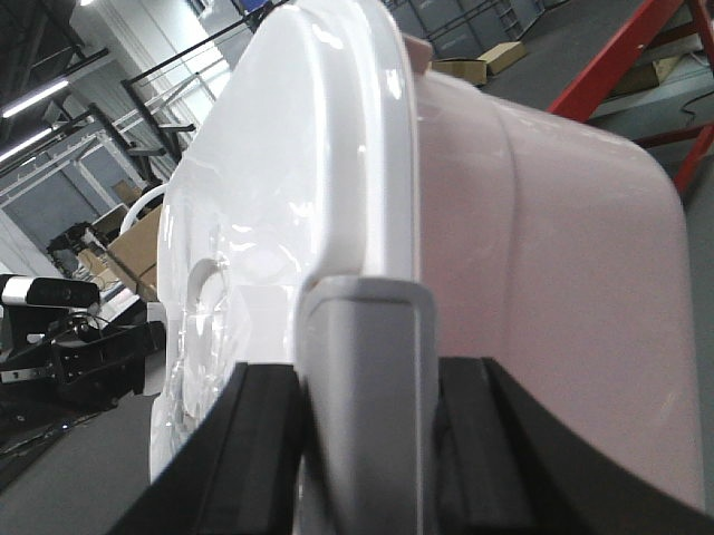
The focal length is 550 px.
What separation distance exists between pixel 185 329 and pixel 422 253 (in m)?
0.151

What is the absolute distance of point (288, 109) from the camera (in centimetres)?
15.6

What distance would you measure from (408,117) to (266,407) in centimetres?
7.2

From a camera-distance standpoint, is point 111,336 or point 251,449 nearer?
point 251,449

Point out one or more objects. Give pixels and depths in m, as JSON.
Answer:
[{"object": "white bin", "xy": [534, 246], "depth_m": 0.170}]

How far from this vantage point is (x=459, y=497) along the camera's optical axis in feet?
0.247

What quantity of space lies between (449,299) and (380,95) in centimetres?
5.7

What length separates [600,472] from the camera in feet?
0.247

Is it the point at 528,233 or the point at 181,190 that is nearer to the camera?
the point at 528,233

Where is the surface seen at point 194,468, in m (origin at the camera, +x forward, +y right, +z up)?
(0.080, -0.023, -0.032)

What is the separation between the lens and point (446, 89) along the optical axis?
161 mm

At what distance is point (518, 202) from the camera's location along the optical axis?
0.166 m

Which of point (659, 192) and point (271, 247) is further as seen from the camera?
point (659, 192)

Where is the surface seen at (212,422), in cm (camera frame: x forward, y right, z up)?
(9.0, -2.4, -2.9)

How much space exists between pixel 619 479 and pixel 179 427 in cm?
21.7

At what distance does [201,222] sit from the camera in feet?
0.768

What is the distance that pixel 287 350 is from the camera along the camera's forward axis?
14.5 cm

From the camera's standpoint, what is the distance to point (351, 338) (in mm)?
96
